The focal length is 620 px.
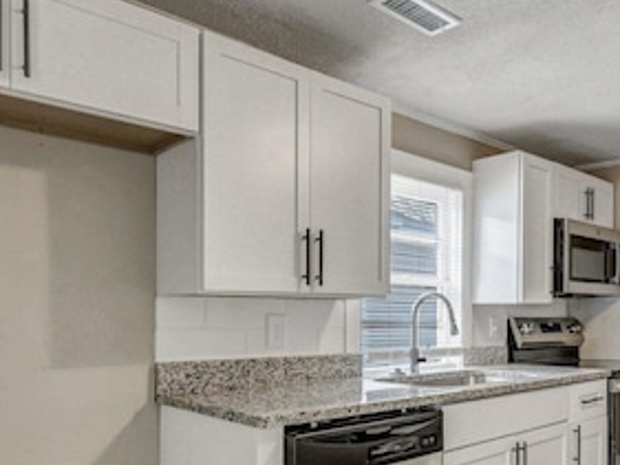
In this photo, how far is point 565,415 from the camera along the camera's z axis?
2.68 m

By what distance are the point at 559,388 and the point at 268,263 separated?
5.00 ft

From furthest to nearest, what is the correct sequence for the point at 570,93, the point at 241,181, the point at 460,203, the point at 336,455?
the point at 460,203, the point at 570,93, the point at 241,181, the point at 336,455

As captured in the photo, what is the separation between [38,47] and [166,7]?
0.66 m

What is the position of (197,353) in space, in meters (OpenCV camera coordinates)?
(-0.39, 0.44, 2.26)

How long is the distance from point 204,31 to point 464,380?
1.86 meters

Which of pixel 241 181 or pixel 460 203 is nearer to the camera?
pixel 241 181

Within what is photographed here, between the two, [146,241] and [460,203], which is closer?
[146,241]

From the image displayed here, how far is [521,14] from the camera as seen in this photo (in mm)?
2168

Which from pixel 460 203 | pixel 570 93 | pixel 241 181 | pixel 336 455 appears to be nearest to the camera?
pixel 336 455

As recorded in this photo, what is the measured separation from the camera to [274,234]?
2.13 meters

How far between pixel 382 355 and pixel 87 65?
177 centimetres

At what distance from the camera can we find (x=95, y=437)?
2.03 meters

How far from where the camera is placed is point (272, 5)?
224 cm

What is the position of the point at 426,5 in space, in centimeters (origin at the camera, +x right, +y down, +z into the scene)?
(40, -74, 214)

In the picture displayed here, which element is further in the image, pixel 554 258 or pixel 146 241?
pixel 554 258

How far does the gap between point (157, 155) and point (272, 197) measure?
43 centimetres

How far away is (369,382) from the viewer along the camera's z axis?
2.48 meters

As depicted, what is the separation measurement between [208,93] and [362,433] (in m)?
1.14

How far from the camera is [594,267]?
3544 mm

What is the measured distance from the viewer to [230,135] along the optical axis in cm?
207

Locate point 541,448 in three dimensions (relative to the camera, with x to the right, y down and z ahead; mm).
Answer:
(1024, 952, 2517)

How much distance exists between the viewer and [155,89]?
194 cm
